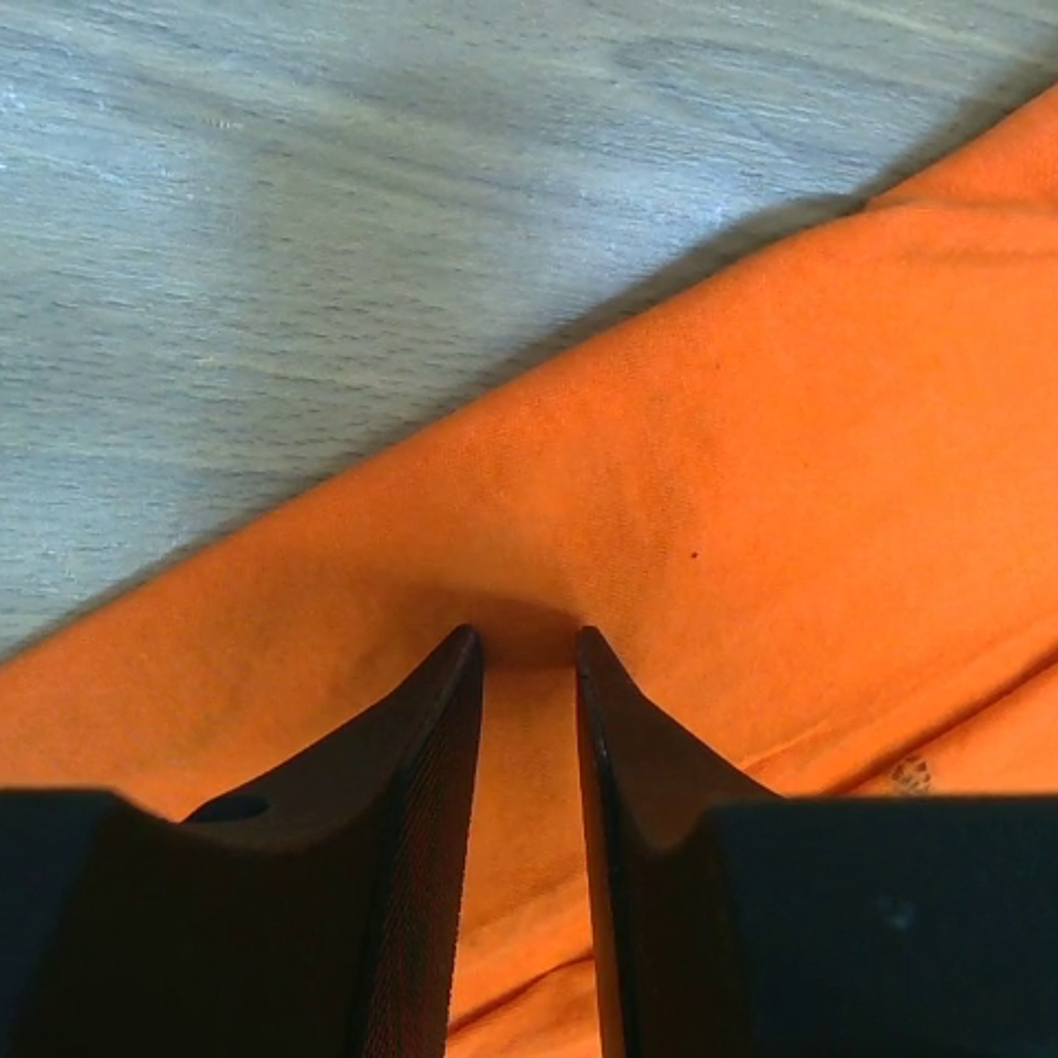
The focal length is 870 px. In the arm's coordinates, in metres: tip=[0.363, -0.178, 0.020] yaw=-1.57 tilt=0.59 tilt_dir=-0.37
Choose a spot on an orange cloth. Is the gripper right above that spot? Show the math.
Orange cloth: pixel (909, 490)
Going straight down, the gripper lands at: (519, 643)
Error right in the picture ≈ 0.072 m
Error up in the picture ≈ 0.024 m
Picture right, in the arm's axes = (cos(yaw), sin(yaw)) = (cos(-1.57), sin(-1.57)) = (0.001, -1.000)
Picture up, in the arm's axes = (-sin(yaw), cos(yaw)) = (1.000, 0.001)
Move = error right × picture right + error up × picture up = 0.072 × (0.001, -1.000) + 0.024 × (1.000, 0.001) = (0.024, -0.072) m
New position = tip + move = (0.363, -0.178) + (0.024, -0.072) = (0.387, -0.250) m
Length of the move = √(0.024² + (-0.072)²) = 0.076 m
Lined up (within 0.02 m)? 0.076 ≥ 0.02, so no
